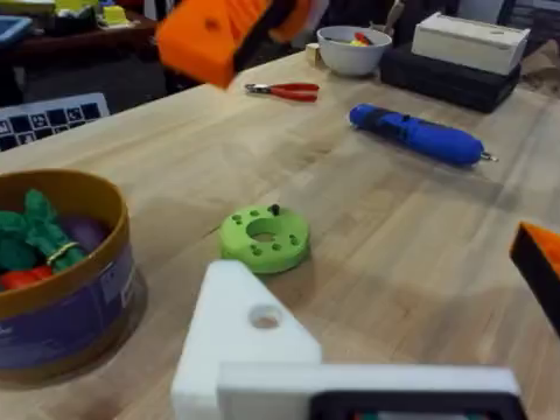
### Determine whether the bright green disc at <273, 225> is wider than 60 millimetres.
Yes

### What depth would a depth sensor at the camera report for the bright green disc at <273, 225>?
433 millimetres

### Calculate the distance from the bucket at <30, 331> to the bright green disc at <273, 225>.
226 millimetres

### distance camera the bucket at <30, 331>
256 millimetres

